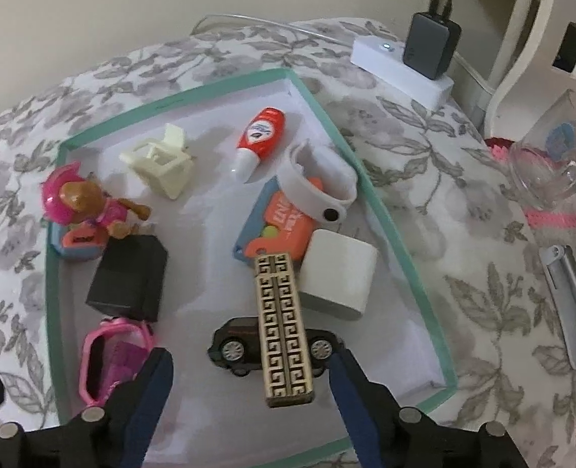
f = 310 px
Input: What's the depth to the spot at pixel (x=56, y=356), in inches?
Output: Depth: 5.8 inches.
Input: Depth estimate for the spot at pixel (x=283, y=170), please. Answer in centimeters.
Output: It's roughly 19.5 centimeters from the lens.
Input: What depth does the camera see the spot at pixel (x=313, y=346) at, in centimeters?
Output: 14.6 centimeters or so.
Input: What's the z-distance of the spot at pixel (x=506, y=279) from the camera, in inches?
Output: Roughly 7.9 inches.
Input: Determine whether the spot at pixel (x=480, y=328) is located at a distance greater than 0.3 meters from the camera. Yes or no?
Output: No.
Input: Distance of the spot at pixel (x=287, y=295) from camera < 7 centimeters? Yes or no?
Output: No.
